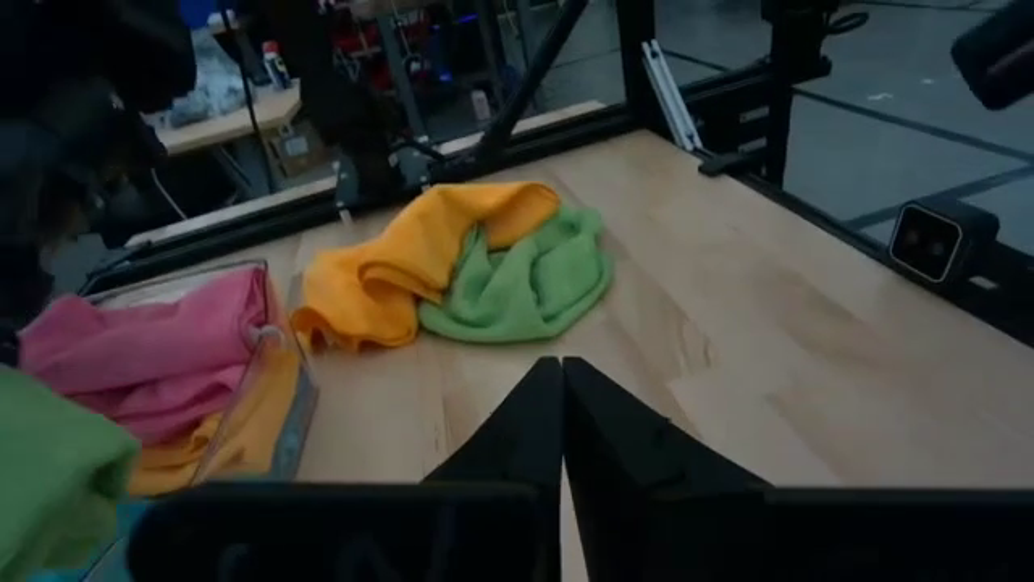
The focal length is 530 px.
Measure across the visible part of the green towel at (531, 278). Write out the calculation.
Physical size: about 16.3 cm
Opposite edges: (421, 304), (610, 260)
Size in the image = sqrt((610 - 421)^2 + (304 - 260)^2) = 194 px
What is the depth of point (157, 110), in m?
0.32
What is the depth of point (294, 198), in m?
0.77
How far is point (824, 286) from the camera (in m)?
0.38
